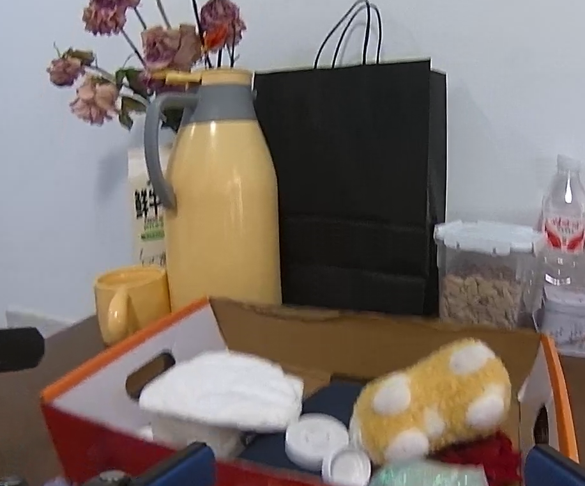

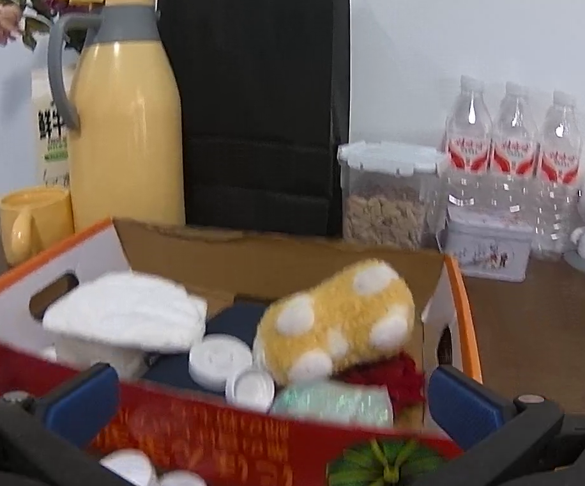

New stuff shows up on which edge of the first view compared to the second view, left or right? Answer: Left
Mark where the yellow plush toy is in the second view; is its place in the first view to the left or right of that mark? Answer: Right
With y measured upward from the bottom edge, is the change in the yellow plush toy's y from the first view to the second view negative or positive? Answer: Positive
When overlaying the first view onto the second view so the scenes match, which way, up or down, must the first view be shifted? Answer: Up
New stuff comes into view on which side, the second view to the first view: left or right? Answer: Left
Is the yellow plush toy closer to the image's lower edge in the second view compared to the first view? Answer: No
